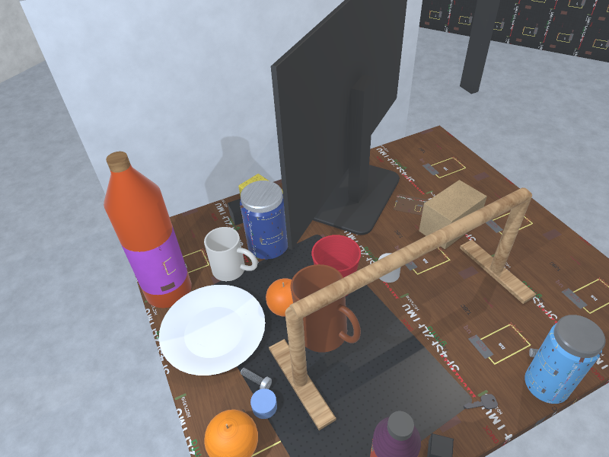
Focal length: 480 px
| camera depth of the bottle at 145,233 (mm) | 753 |
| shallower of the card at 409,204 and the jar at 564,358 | jar |
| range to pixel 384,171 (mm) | 1124 |
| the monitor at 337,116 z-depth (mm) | 852 |
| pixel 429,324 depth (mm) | 840 |
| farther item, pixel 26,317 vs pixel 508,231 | pixel 26,317 |
